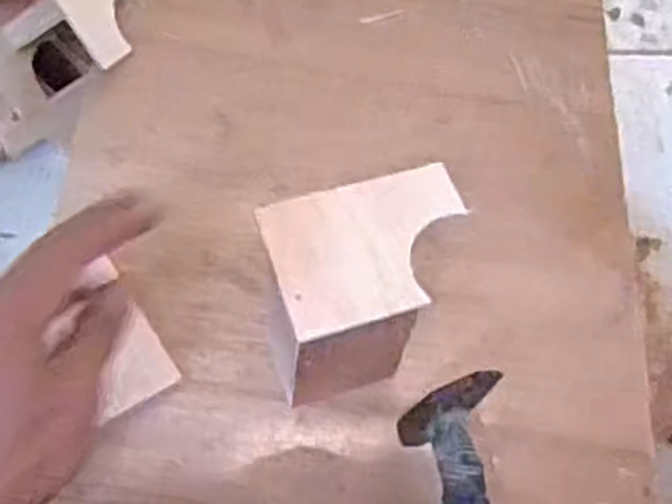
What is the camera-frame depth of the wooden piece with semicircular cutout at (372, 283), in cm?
48.9
